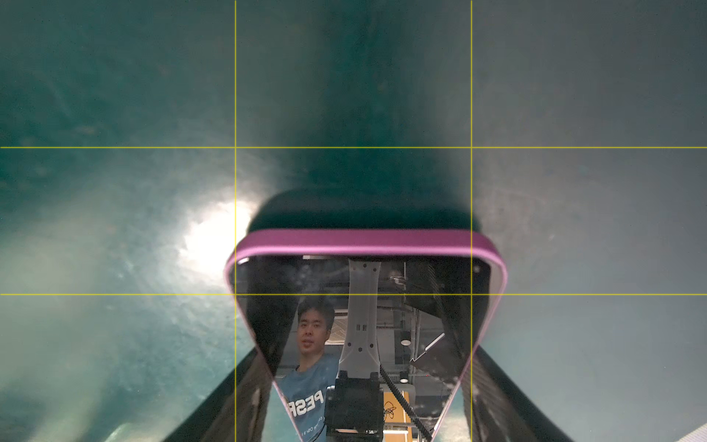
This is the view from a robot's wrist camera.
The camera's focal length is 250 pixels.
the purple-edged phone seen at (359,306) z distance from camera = 7.0 cm
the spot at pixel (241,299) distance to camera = 6.6 cm
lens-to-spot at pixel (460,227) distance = 6.8 cm
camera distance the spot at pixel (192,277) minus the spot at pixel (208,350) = -2.1 cm
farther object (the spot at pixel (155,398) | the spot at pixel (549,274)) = the spot at pixel (155,398)
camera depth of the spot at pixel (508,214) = 6.6 cm
